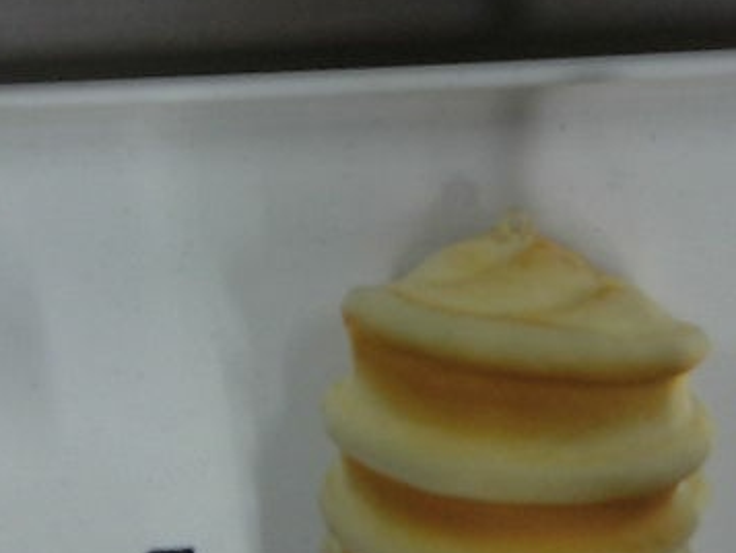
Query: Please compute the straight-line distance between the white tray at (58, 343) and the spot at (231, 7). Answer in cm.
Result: The direct distance between the white tray at (58, 343) and the spot at (231, 7) works out to 7.2 centimetres.
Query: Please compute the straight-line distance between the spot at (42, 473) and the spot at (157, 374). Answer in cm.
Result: The direct distance between the spot at (42, 473) and the spot at (157, 374) works out to 3.4 centimetres.
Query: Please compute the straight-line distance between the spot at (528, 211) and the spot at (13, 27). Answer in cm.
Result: The direct distance between the spot at (528, 211) and the spot at (13, 27) works out to 9.2 centimetres.
